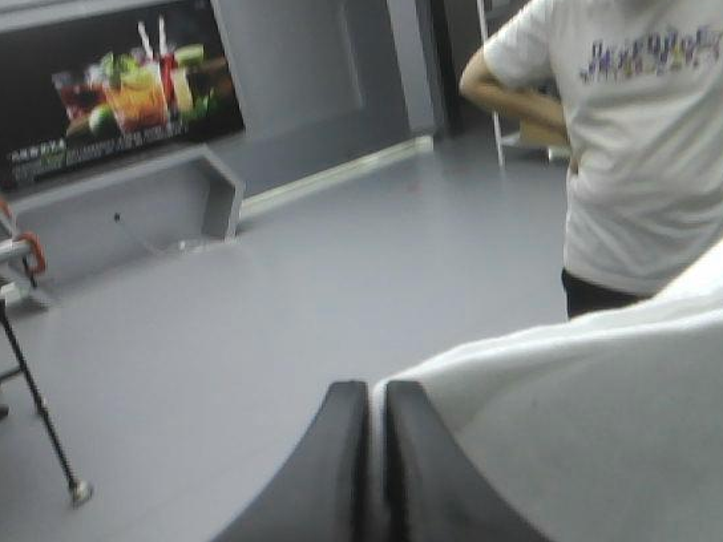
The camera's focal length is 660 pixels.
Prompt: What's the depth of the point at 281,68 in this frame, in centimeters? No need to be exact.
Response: 406

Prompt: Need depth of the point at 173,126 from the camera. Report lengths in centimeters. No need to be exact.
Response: 382

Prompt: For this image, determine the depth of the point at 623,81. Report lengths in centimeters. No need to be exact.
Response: 105

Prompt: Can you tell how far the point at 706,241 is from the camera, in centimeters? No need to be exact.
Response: 111

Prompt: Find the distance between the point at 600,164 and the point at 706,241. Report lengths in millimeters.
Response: 219

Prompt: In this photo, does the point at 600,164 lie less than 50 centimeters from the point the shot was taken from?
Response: No.

